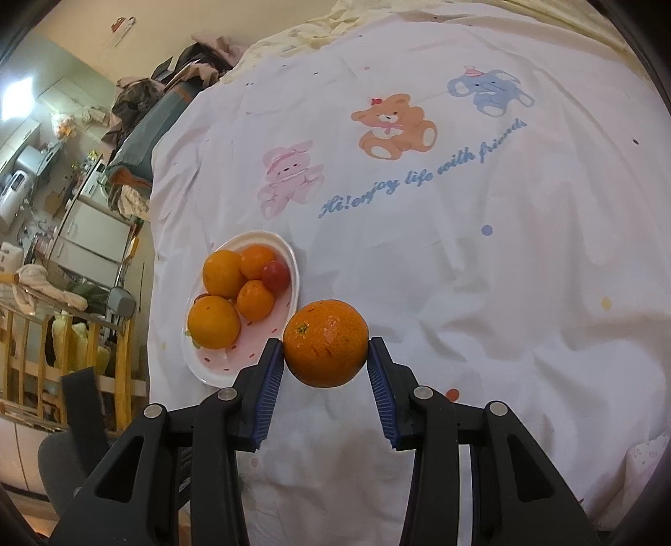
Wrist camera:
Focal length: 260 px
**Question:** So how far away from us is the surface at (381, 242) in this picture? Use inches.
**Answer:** 9.5 in.

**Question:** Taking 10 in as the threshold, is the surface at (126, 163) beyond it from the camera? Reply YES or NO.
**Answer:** YES.

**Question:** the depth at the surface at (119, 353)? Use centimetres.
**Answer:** 114.8 cm.

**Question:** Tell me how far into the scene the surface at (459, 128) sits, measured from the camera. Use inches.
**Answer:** 9.3 in.

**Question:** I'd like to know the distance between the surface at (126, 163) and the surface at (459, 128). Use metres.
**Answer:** 0.645 m.

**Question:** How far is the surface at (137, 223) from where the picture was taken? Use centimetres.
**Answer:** 214.3 cm.

